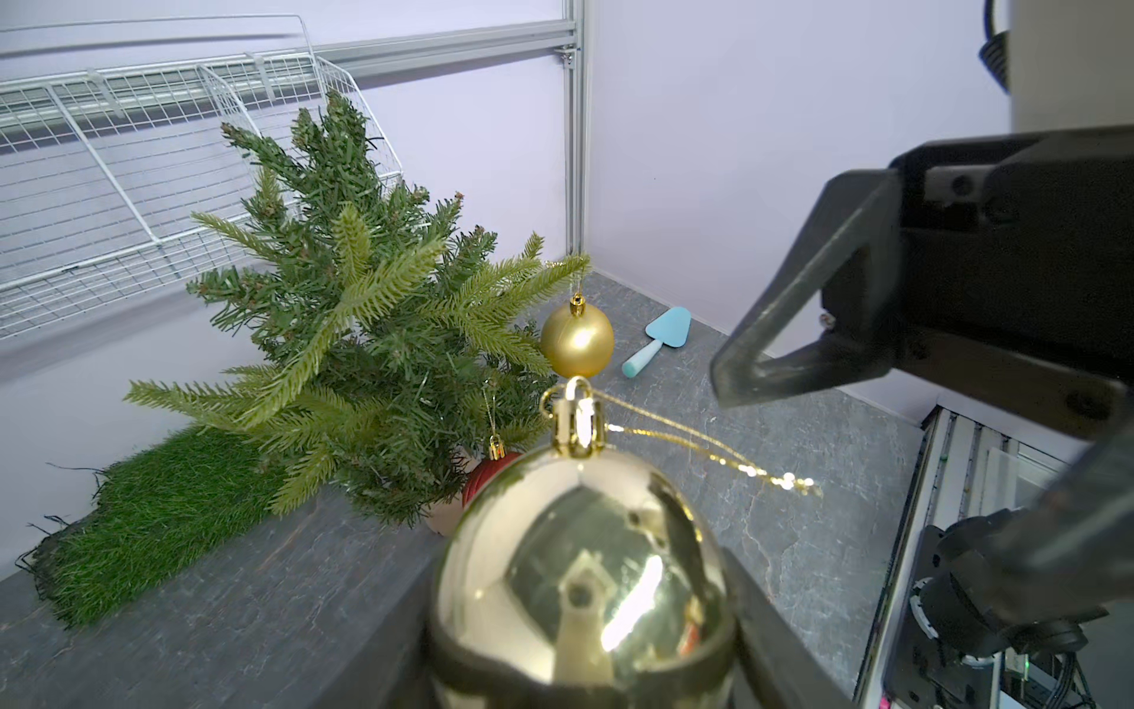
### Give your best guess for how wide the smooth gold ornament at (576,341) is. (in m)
About 0.05 m, judging by the image.

